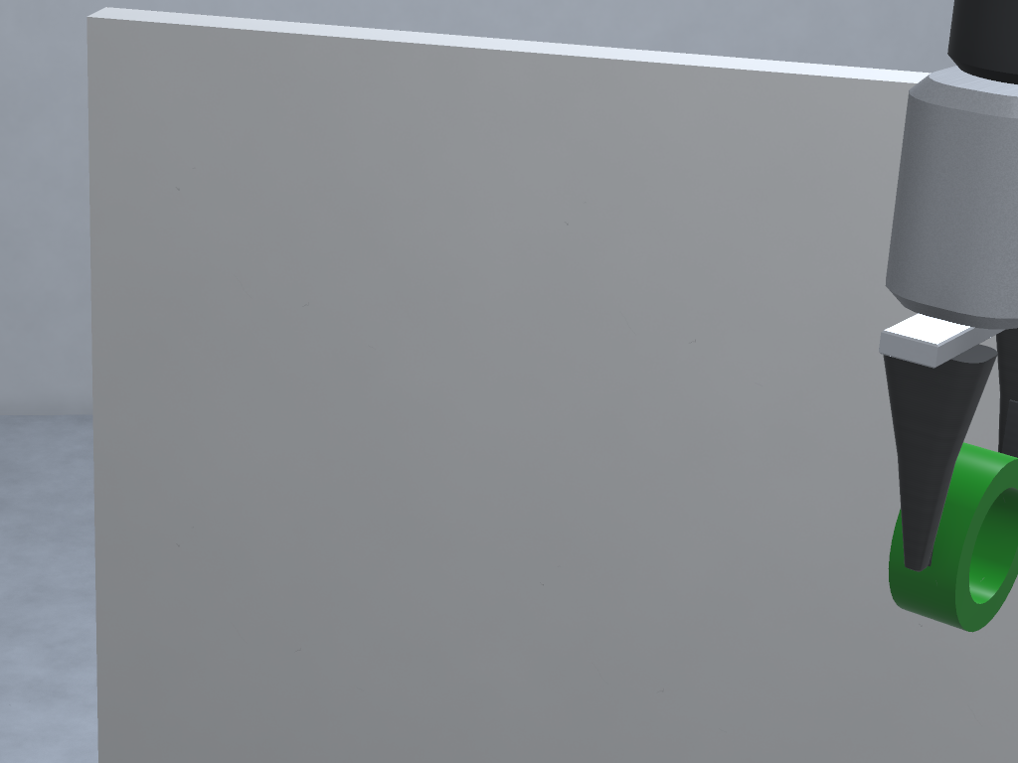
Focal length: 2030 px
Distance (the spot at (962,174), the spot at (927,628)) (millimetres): 267
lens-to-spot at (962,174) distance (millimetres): 473
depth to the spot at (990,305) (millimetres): 480
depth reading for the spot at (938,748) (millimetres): 716
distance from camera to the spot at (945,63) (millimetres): 3039
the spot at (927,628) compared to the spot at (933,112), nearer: spot at (933,112)
